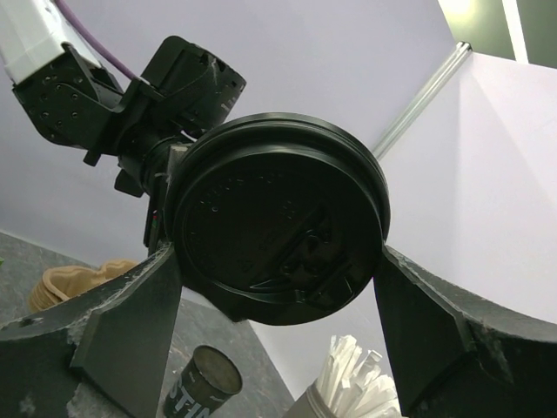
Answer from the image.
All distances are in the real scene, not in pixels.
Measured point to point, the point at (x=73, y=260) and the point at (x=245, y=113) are 44.0 cm apart.
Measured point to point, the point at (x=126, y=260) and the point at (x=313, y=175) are 59.9 cm apart.
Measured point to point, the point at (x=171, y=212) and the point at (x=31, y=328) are 7.2 cm apart.
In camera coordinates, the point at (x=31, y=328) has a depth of 7.0 cm.
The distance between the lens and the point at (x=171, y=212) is 13.8 cm.
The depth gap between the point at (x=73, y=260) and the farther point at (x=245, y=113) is 11.0 cm.
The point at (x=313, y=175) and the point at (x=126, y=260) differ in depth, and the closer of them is the point at (x=313, y=175).
